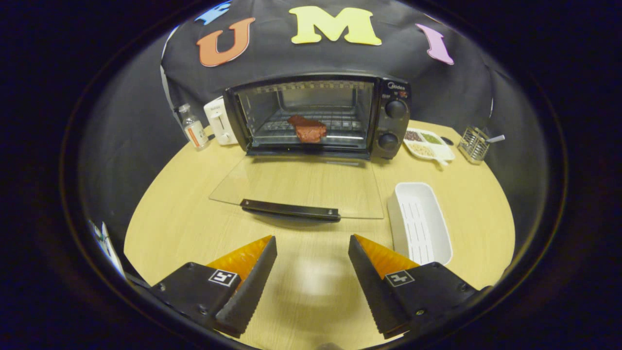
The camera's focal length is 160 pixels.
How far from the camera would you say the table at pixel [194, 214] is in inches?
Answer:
9.5
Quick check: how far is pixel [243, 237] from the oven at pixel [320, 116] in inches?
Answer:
15.9
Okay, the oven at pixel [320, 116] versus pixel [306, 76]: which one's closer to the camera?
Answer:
pixel [306, 76]
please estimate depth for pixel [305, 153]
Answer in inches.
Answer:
12.8
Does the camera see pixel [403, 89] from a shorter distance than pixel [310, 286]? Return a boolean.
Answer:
false
